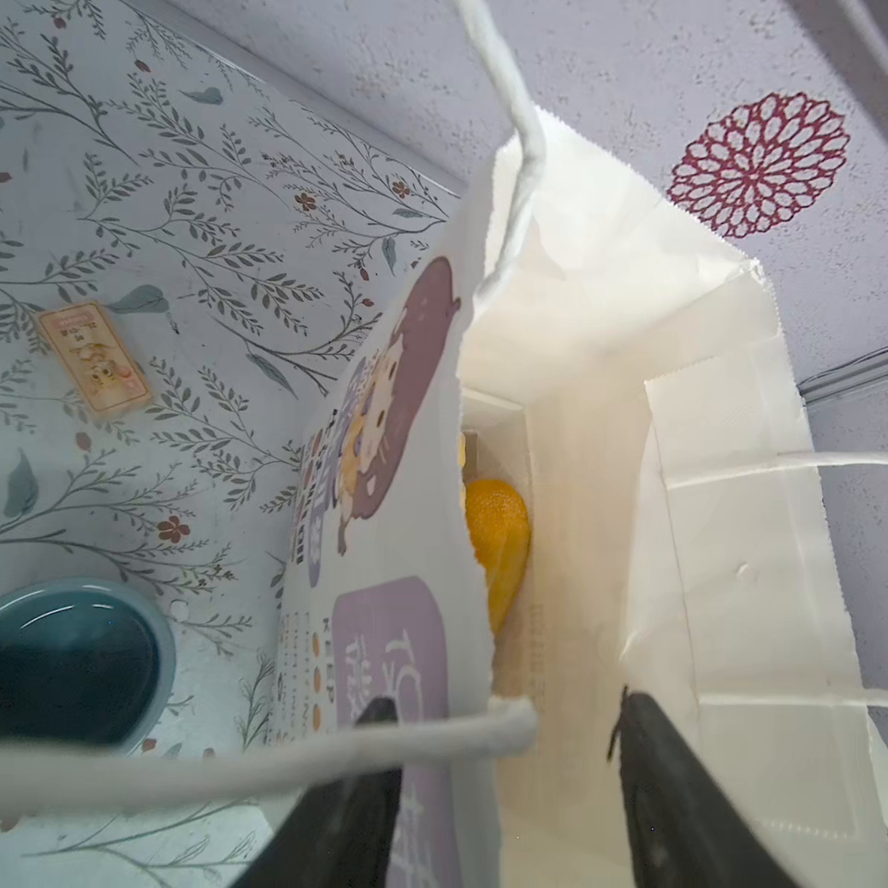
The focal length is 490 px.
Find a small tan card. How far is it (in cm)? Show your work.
Location: (78, 328)
Edges: (65, 308), (127, 409)
Size in the image = sqrt((127 - 65)^2 + (409 - 308)^2) = 119 px
Actual size ≈ 6.2 cm
Depth = focal length * actual size / size in the image = 490 * 6.2 / 119 = 25.5 cm
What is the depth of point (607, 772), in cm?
19.7
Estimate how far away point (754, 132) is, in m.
0.47
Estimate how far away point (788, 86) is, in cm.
43.7
